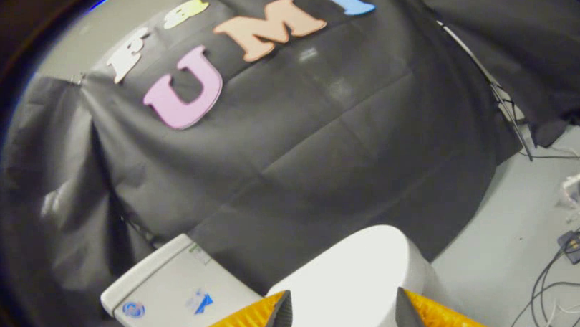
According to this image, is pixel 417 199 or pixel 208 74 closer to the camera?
pixel 417 199

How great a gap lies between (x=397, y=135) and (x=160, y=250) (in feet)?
2.54

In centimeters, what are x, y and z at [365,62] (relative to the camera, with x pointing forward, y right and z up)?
(71.7, 22.9, 41.1)

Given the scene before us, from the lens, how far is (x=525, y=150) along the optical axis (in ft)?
2.34

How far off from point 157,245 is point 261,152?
52.8 cm

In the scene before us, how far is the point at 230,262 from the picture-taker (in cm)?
73.9

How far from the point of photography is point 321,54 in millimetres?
732

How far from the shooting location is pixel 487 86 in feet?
2.39

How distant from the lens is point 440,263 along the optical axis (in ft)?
2.05

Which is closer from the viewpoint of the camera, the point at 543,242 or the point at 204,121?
the point at 543,242

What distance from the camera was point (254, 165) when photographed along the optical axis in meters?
0.75

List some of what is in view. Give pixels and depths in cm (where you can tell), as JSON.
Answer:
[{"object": "white tank", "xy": [170, 290], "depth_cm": 39.1}, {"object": "small dark box", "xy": [573, 246]}, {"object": "power strip", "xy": [579, 186]}]

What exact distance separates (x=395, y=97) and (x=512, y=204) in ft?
2.06

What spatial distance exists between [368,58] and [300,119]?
1.136 feet

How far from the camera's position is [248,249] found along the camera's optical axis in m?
0.74

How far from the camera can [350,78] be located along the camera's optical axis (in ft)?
2.37

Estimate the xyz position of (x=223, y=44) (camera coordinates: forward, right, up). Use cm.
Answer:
(76.2, -28.1, 52.2)

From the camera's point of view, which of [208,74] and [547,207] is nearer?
[547,207]
